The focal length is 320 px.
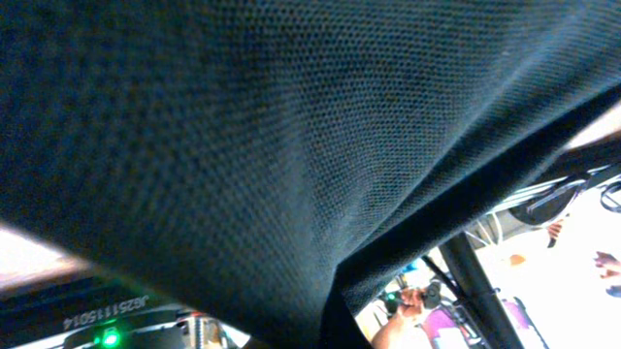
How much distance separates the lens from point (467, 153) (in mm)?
94

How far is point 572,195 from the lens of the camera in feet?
0.876

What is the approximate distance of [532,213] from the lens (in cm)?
30.4

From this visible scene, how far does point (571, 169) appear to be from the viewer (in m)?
0.257

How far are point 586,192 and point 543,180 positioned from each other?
0.254ft

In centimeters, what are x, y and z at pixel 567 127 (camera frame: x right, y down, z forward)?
(9.2, -1.7, 11.2)

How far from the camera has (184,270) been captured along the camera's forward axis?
2.26 inches

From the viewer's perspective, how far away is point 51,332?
172 mm

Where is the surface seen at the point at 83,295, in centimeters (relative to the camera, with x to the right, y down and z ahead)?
(-13.2, 7.0, 18.0)

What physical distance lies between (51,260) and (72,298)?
4.1 cm

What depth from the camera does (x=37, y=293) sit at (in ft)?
0.588

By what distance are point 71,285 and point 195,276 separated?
0.584 ft

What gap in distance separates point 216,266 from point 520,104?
9.2cm

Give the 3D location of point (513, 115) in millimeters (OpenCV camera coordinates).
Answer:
(60, -18, 92)

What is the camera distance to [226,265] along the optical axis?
0.061m

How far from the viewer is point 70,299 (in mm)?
179

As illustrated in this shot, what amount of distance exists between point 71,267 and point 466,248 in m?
0.259

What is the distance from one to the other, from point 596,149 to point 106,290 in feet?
1.242
